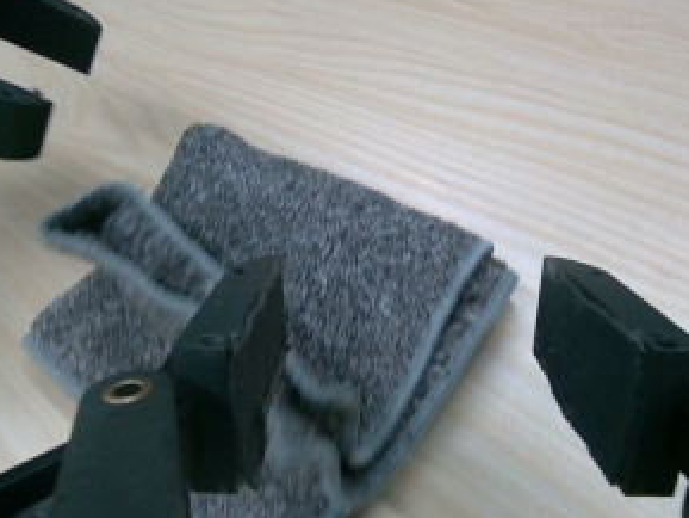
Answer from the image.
Of the towel at (339, 270) and pixel (604, 454), which lies nearer to the camera? Reply in plain English.
Answer:
The nearer to the camera, of the towel at (339, 270) and pixel (604, 454), is pixel (604, 454).
So how far away from us is pixel (606, 342) in this picture? (Unit: centimetres) Reply in plain English.
Answer:
In this image, the depth of pixel (606, 342) is roughly 7.6 cm.
need distance pixel (494, 461) to the towel at (339, 270)
(Unit: centimetres) Reply in plain English.
Answer:
The real-world distance between pixel (494, 461) and the towel at (339, 270) is approximately 8.0 cm.
